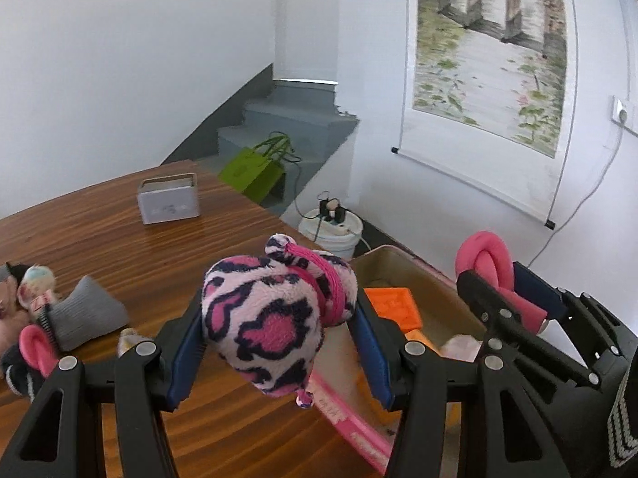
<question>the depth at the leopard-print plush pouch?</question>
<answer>0.086 m</answer>
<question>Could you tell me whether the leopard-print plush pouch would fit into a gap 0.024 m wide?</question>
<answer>no</answer>
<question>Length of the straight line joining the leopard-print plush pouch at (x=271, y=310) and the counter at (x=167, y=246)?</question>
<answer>0.372 m</answer>
